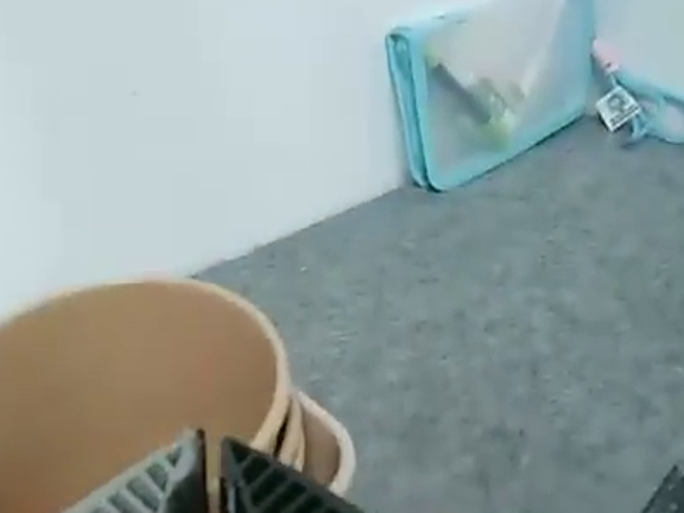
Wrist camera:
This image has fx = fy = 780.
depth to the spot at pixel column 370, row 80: 580 mm
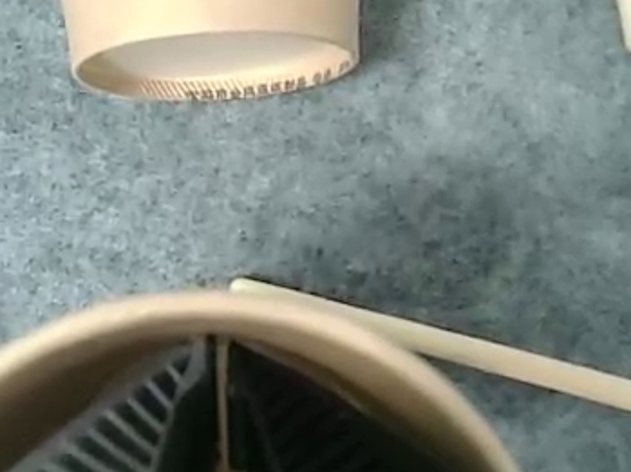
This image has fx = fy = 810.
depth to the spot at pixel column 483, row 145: 168 mm
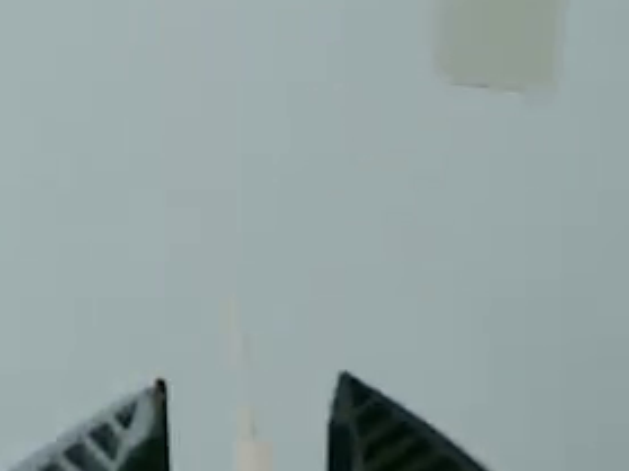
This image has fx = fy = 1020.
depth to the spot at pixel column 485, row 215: 428 mm
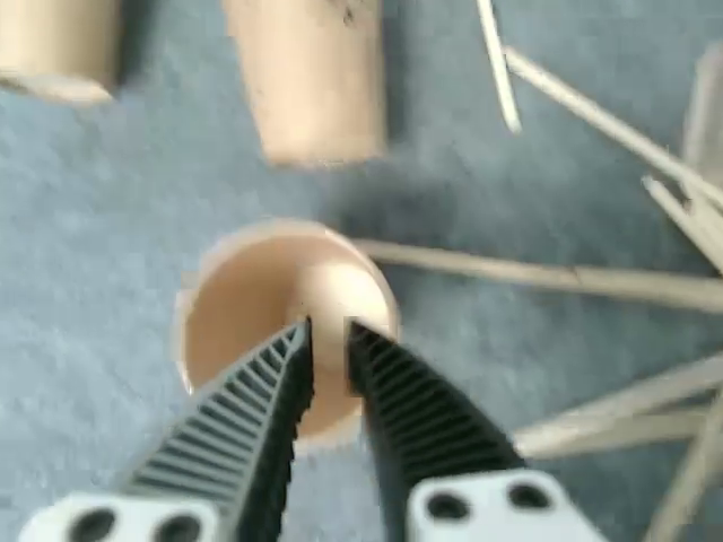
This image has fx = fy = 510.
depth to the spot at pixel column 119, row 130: 273 mm
